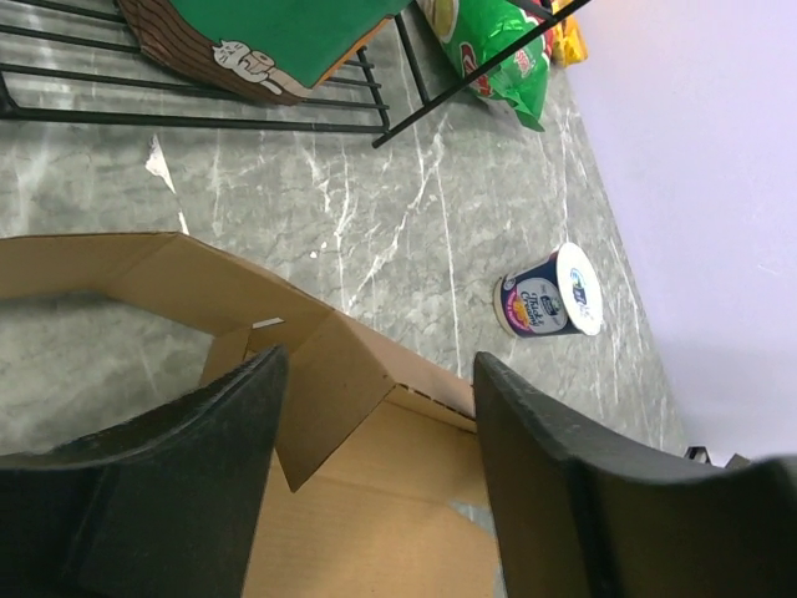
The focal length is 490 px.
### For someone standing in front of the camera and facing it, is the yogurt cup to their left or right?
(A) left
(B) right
(A) left

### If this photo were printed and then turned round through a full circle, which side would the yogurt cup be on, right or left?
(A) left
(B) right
(B) right

